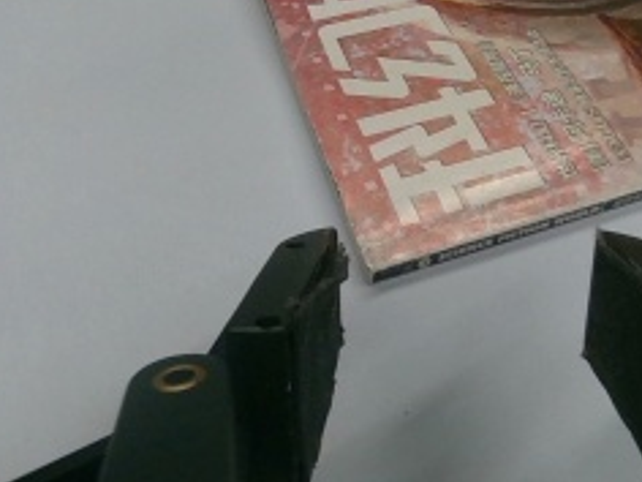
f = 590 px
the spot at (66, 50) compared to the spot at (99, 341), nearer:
the spot at (99, 341)
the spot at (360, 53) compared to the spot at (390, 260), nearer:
the spot at (390, 260)
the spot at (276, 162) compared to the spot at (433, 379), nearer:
the spot at (433, 379)
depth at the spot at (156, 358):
0.14m
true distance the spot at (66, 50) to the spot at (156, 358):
0.12m
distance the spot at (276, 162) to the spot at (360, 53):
0.05m
